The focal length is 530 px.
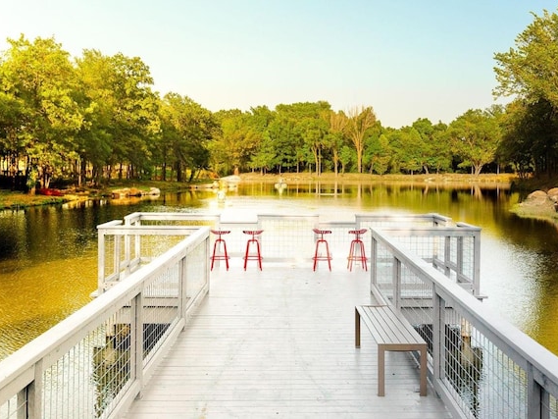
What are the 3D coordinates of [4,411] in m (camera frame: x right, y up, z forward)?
(-2.46, -1.81, 4.73)

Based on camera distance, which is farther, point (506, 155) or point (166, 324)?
point (506, 155)

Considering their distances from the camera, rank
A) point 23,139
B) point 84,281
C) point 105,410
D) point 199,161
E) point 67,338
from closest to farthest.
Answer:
point 67,338
point 105,410
point 84,281
point 23,139
point 199,161

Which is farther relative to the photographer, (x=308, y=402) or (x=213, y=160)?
(x=213, y=160)

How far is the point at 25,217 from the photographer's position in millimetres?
24496

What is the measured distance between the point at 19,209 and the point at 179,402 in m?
28.2

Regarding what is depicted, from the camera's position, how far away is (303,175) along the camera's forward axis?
78.9 m

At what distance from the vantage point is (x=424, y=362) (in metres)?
4.03

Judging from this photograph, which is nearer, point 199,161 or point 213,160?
point 199,161

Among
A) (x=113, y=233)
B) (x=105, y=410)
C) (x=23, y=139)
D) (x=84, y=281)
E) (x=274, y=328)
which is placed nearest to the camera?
(x=105, y=410)

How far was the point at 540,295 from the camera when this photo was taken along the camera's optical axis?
10401 mm

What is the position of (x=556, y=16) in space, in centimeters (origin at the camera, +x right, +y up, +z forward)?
(1712, 1192, 3255)

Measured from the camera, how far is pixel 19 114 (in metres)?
32.0

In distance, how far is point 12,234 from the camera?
1887 centimetres

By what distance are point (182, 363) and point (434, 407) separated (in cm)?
215

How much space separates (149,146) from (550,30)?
107 ft

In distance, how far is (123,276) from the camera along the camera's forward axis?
25.2 ft

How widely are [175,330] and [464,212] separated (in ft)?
83.0

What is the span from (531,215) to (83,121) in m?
28.3

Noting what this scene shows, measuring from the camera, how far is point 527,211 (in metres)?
28.9

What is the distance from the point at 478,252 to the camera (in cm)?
669

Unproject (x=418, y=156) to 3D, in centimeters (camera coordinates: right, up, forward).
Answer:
(1990, 757, 7542)

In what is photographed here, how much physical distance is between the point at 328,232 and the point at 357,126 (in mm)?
70206
